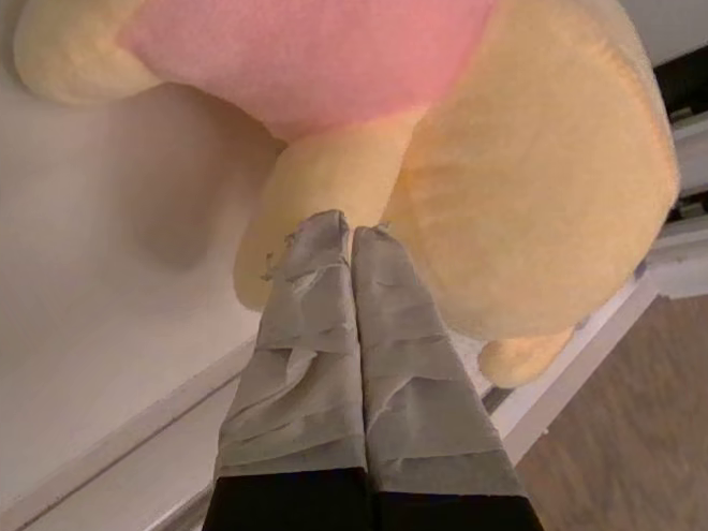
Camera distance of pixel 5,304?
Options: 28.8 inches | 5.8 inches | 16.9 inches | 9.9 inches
5.8 inches
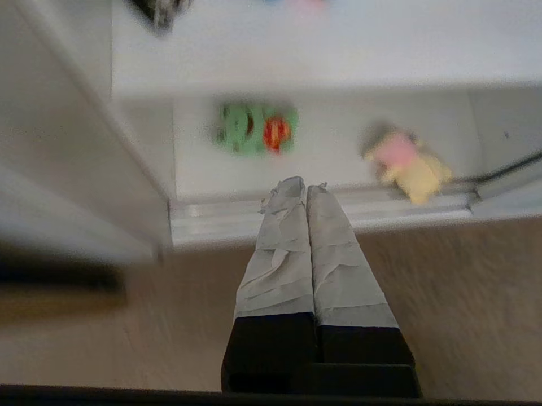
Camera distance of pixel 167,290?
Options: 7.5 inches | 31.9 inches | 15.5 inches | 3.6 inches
31.9 inches
